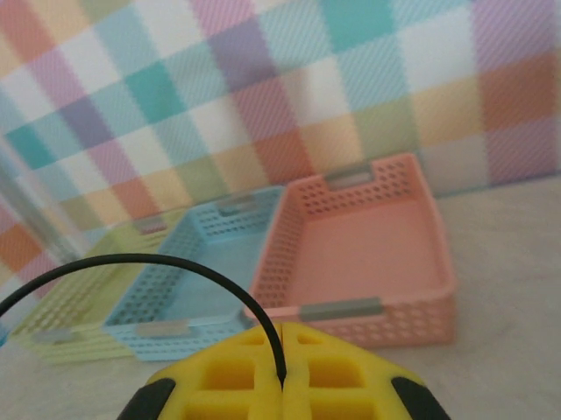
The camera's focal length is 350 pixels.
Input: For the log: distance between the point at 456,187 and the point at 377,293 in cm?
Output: 25.6
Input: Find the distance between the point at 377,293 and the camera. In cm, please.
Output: 42.3
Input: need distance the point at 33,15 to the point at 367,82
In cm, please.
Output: 55.3
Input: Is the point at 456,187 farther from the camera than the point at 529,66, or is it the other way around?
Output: point at 456,187
